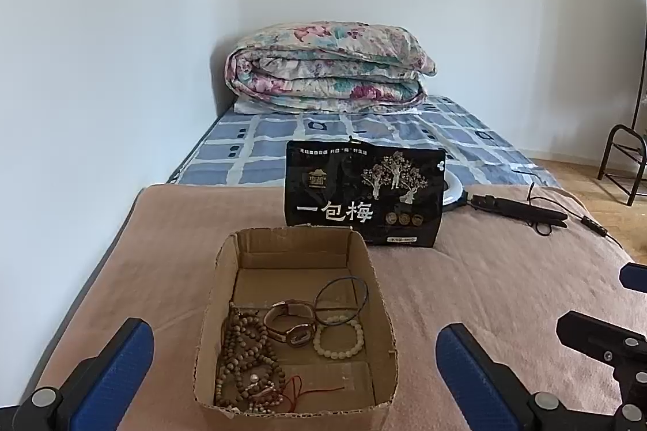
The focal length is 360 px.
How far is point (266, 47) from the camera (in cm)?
107.1
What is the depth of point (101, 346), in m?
0.364
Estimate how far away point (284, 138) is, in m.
0.989
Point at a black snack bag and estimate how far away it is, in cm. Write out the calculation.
Pixel: (364, 192)
Edges: (284, 183), (442, 200)
Span in the image = sqrt((442 - 284)**2 + (200 - 183)**2) = 159 px
Actual span ~ 23.6 cm
Distance = focal length * actual span / span in the image = 360 * 23.6 / 159 = 53.4 cm
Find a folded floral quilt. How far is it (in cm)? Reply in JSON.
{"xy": [330, 65], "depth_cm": 113.9}
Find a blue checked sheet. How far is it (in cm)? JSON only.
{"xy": [266, 143], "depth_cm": 95.6}
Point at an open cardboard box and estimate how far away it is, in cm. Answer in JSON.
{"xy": [378, 315], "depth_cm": 34.8}
